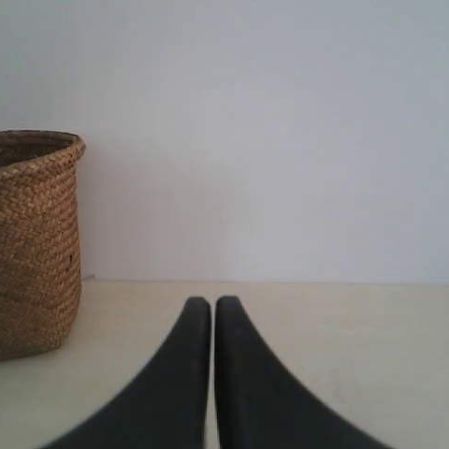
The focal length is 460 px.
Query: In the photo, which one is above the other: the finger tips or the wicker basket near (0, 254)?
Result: the wicker basket near (0, 254)
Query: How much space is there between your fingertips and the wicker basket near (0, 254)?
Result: 43.0 cm
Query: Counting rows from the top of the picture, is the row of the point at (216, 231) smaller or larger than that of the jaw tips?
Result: smaller
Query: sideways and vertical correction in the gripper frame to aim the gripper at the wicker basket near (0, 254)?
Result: left: 22.3 cm / down: 14.7 cm
